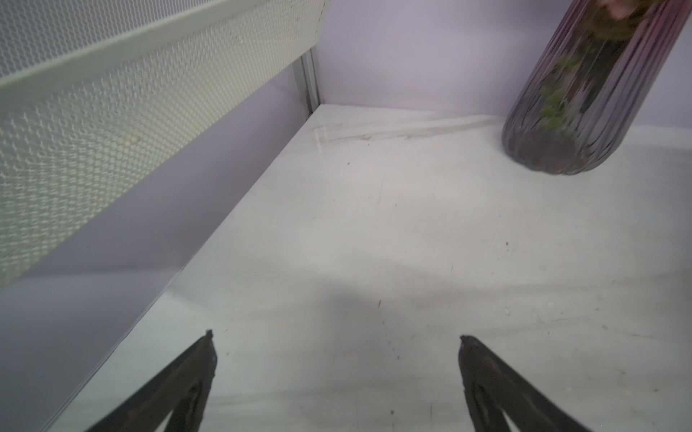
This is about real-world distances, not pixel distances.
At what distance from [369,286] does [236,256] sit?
0.478ft

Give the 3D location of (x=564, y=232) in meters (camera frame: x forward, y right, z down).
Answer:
(0.222, 0.205, 0.017)

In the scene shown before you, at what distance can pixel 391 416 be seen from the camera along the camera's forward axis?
157 mm

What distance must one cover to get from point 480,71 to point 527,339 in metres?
0.33

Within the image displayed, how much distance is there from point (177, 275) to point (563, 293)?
1.154ft

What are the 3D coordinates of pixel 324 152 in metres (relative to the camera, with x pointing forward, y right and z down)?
(0.360, -0.024, -0.083)

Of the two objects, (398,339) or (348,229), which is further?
(348,229)

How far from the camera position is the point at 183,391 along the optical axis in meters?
0.07

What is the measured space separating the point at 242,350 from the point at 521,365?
0.20 metres

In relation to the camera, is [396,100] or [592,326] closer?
[592,326]

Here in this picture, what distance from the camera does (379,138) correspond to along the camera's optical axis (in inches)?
14.28

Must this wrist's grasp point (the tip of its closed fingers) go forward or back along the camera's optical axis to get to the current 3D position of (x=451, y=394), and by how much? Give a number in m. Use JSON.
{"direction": "forward", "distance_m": 0.064}

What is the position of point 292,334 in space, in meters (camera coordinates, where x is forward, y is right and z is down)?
(0.200, -0.040, 0.093)

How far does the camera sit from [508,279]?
0.661 feet

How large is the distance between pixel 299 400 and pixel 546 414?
154 millimetres

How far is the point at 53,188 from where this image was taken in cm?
8.7

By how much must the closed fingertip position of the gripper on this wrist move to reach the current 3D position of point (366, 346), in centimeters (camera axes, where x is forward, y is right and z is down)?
(9.0, 1.9, 4.5)

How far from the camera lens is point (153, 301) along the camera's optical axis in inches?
9.39

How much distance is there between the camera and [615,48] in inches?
7.62

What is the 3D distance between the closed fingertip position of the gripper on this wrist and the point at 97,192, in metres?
0.12

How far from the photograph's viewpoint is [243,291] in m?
0.23

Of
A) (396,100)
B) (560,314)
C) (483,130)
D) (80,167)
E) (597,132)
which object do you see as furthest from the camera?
(396,100)

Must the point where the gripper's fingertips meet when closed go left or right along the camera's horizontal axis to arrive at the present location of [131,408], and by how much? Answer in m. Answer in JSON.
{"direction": "left", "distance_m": 0.052}

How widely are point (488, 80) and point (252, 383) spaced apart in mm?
439

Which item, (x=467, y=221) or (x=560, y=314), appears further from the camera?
(x=467, y=221)

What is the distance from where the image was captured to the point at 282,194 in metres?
0.31

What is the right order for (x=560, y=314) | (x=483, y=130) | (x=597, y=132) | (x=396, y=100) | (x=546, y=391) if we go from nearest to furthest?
(x=546, y=391), (x=560, y=314), (x=597, y=132), (x=483, y=130), (x=396, y=100)
